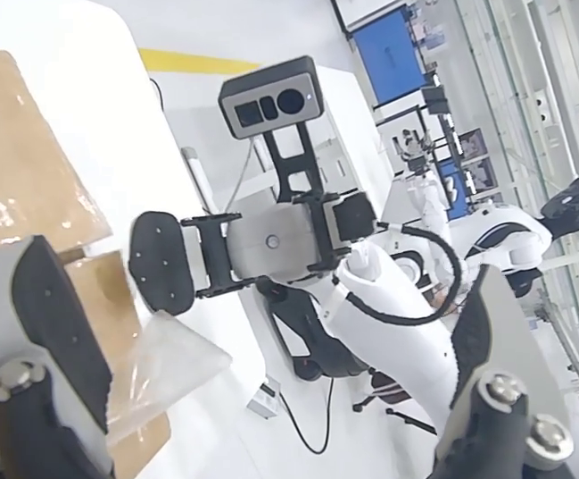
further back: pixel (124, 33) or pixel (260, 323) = pixel (260, 323)
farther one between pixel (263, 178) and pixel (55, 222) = pixel (263, 178)
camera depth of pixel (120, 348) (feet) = 0.8
